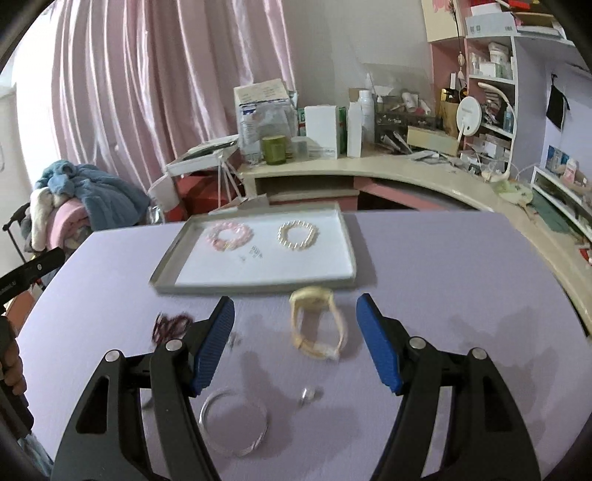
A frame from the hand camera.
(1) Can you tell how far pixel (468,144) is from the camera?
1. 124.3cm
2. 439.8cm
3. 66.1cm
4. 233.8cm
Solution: 3
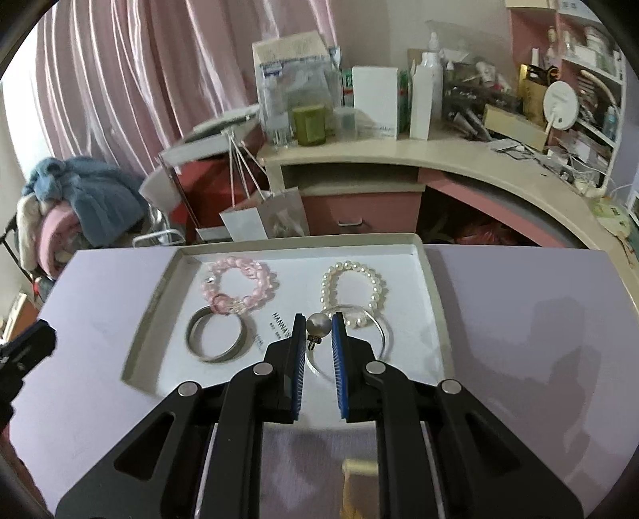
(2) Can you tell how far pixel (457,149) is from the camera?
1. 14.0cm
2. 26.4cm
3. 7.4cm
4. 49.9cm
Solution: 4
